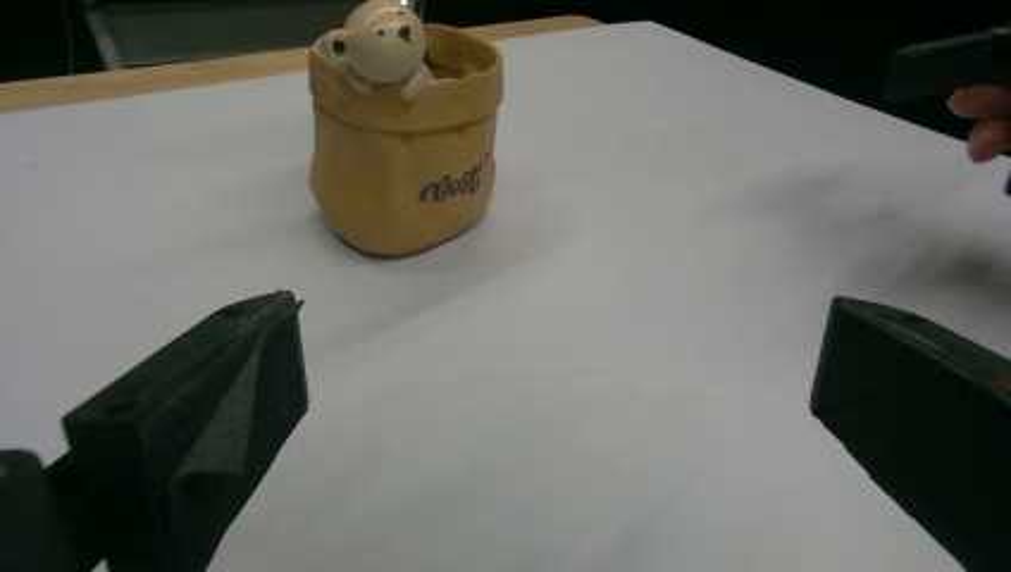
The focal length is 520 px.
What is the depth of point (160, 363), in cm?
6.3
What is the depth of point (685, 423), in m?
0.18
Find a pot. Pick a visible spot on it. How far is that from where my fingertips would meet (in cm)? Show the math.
Where the fingertips would meet: pixel (550, 321), depth: about 11.4 cm
Pot: pixel (408, 144), depth: about 19.6 cm
Forward = object depth - fingertip depth = 19.6 - 11.4 = 8.2 cm
Right of the fingertips: about -4.7 cm
Down from the fingertips: about -6.2 cm
Distance = sqrt(forward^2 + right^2 + down^2) = sqrt(8.2^2 + (-4.7)^2 + (-6.2)^2) = 11.3 cm
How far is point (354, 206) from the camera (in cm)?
21.3
